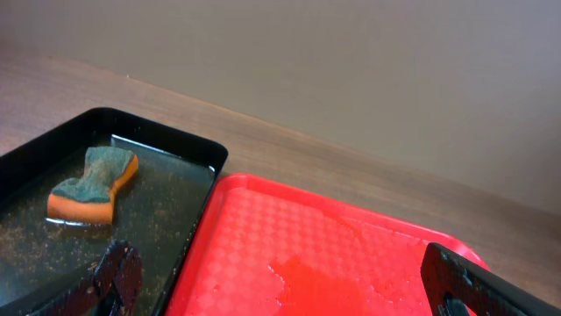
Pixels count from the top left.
Prompt: Tell me if the spot at pixel (67, 266) is beyond 0.4 m from the camera. (yes/no)
Response: No.

Prompt: Tell me if the spot at pixel (185, 120) is beyond 0.4 m from the camera. (yes/no)
Response: Yes.

Prompt: Tell me if the spot at pixel (353, 76) is beyond 0.8 m from the camera. (yes/no)
Response: No.

Prompt: Tell me if the spot at pixel (160, 152) is beyond 0.9 m from the camera. (yes/no)
Response: No.

Prompt: Tell me if the spot at pixel (111, 135) is beyond 0.91 m from the camera. (yes/no)
Response: No.

